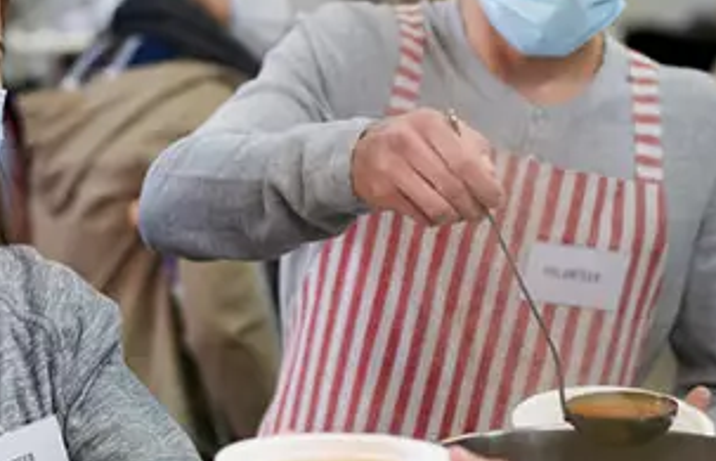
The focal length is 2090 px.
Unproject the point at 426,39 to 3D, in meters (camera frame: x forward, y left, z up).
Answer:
(1.90, -0.06, 0.17)

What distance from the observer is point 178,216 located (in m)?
1.81

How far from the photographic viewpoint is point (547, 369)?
1790 millimetres

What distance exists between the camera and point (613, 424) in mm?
1478

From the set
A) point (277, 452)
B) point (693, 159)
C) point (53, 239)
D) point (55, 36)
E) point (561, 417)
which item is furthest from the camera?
point (55, 36)

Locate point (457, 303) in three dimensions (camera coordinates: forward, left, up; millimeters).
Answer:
(1841, -87, -64)

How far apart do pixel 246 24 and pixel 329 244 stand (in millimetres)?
1291

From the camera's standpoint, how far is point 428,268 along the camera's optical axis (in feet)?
6.06

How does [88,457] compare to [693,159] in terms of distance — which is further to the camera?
[693,159]

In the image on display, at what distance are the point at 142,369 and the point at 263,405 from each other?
621mm

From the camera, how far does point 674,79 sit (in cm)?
191

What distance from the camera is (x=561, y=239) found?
1832 mm

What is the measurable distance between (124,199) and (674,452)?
1361 millimetres

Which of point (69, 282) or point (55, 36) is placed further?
point (55, 36)

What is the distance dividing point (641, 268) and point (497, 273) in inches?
5.0

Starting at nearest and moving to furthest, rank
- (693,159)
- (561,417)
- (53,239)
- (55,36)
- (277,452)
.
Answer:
(277,452) < (561,417) < (693,159) < (53,239) < (55,36)

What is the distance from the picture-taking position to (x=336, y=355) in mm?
1872

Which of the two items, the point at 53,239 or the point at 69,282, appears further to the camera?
the point at 53,239

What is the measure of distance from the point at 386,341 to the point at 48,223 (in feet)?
3.20

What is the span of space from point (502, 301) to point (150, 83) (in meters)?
1.10

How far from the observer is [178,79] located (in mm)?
2758

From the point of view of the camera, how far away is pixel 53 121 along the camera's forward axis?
10.0ft

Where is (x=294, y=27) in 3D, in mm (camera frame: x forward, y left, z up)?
(2012, 62, 196)
